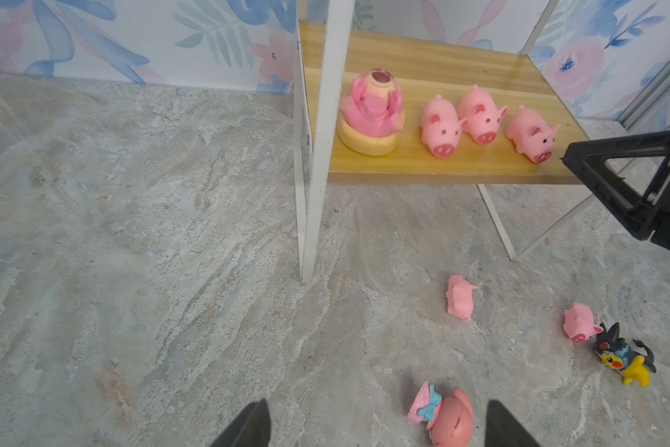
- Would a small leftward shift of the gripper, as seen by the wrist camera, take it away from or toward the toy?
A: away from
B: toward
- A
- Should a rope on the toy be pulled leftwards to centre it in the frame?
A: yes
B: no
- A
